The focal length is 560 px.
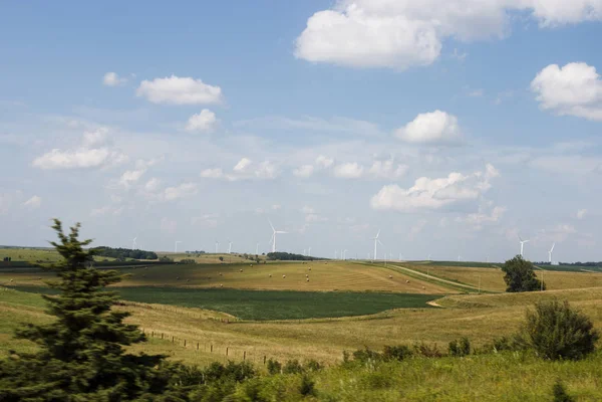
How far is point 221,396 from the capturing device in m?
14.5

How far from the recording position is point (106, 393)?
35.8 feet

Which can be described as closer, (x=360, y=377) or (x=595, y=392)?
(x=595, y=392)

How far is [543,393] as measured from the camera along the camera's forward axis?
48.6 feet

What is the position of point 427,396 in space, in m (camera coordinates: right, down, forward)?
(3.40, 5.22, 15.03)

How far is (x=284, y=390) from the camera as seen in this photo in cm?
1662

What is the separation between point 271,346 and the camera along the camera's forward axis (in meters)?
58.5

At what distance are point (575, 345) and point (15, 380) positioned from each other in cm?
1988

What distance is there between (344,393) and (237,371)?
1198cm

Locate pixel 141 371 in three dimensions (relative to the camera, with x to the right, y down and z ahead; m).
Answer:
(-3.40, 3.64, 12.01)

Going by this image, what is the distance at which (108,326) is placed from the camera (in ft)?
39.6

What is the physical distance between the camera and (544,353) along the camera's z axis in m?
21.8

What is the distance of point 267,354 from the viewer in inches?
2036

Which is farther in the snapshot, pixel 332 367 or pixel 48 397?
pixel 332 367

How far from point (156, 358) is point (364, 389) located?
7.03 metres

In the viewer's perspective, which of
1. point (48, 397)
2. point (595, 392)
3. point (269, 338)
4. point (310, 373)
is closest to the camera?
point (48, 397)

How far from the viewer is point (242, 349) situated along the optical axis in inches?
2169

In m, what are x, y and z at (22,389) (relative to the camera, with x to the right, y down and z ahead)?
(-5.19, 3.50, 10.46)

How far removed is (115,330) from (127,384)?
1.21 metres

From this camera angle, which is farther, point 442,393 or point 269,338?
point 269,338

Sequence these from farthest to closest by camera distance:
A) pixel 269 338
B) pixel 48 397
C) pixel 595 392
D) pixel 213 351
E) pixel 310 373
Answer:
pixel 269 338, pixel 213 351, pixel 310 373, pixel 595 392, pixel 48 397

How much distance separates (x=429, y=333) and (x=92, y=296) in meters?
65.1

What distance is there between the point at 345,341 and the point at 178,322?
81.2 feet
